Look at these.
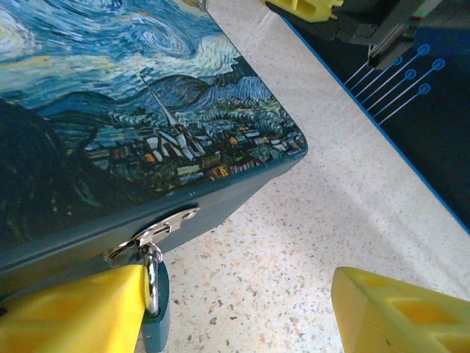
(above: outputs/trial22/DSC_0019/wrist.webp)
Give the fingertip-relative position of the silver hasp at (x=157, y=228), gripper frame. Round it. left by 2 cm, up by 2 cm, back by 0 cm
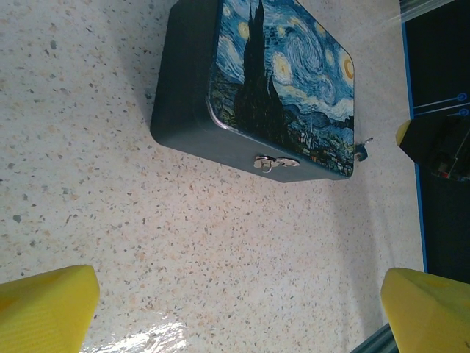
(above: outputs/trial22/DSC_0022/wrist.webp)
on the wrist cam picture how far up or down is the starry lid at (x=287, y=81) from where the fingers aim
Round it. up by 4 cm
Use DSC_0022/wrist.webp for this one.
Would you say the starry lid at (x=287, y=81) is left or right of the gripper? right
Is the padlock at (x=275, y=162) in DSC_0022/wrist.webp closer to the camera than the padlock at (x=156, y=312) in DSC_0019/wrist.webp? no
